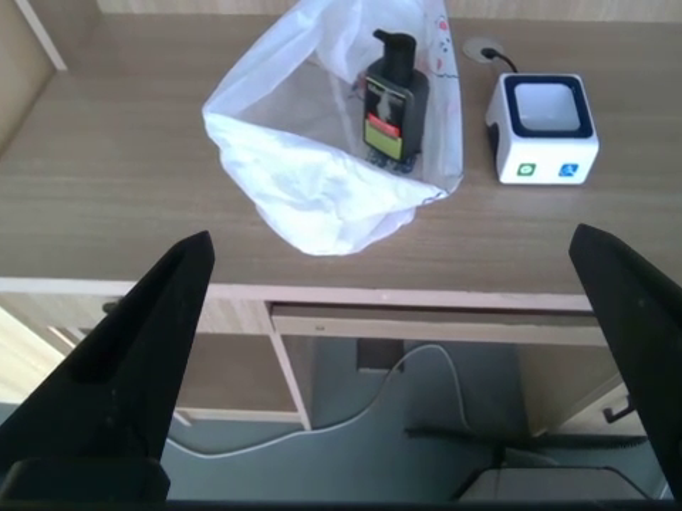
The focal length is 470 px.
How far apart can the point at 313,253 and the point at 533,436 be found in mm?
836

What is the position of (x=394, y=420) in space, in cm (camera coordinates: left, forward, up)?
(-11.7, 104.1, -37.0)

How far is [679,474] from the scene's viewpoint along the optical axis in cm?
8.6

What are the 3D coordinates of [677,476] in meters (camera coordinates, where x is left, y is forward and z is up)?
(-0.063, 0.087, -0.041)

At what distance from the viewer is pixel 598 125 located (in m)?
0.57

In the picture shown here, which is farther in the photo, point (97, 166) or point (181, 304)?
point (97, 166)

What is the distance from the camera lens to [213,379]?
992mm

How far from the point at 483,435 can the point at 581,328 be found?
598 millimetres

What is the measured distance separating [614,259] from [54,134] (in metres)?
0.62

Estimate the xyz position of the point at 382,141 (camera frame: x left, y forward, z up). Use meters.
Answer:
(-0.045, 0.516, 0.124)

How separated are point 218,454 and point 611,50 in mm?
1022

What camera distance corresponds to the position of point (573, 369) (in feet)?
2.77

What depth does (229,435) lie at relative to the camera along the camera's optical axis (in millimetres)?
1025

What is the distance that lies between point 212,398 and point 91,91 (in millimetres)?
627

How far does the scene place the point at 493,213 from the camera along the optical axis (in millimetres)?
491

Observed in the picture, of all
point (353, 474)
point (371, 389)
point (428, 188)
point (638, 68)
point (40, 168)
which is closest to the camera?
point (428, 188)

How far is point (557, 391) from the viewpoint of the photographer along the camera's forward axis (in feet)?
2.95

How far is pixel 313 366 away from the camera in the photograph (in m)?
1.04

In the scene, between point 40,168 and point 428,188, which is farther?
point 40,168

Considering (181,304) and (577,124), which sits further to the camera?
(577,124)

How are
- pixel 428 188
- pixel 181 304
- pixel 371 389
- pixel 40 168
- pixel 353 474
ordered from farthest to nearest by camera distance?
pixel 371 389 → pixel 353 474 → pixel 40 168 → pixel 428 188 → pixel 181 304

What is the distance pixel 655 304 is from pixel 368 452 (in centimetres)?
100.2

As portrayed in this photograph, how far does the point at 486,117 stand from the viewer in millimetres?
541
